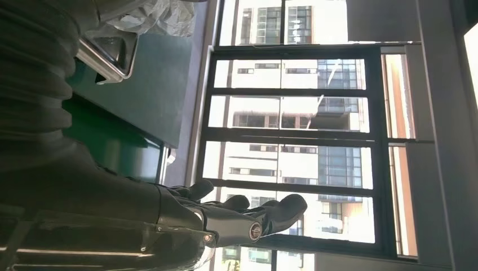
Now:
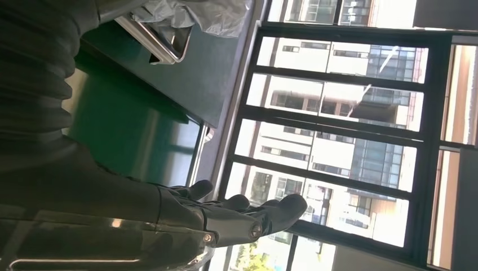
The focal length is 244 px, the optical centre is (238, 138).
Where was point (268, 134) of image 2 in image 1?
[234, 154]
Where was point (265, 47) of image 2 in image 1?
[220, 70]
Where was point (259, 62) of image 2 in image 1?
[216, 85]
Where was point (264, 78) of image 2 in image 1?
[223, 99]
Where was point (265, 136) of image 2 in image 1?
[231, 156]
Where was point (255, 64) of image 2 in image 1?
[212, 87]
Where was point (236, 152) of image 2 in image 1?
[204, 176]
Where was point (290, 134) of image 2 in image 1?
[256, 152]
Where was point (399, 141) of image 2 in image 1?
[355, 144]
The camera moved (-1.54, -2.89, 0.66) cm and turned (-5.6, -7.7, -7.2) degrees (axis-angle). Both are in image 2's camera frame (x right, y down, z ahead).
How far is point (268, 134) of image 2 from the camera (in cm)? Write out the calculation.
In image 1: (234, 154)
Lens distortion: small
With the camera's turn undone = (234, 154) rotated by (5.6, 7.7, 7.2) degrees = (266, 132)
Parallax in x = 266 - 268 = -2 px, too small to triangulate
Depth by eye ~ 246.2 cm
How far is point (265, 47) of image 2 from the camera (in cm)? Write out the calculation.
In image 1: (220, 70)
Lens distortion: small
With the camera's turn undone = (220, 70) rotated by (5.6, 7.7, 7.2) degrees = (263, 44)
Parallax in y = 44 - 47 = -3 px, too small to triangulate
Depth by eye ~ 260.3 cm
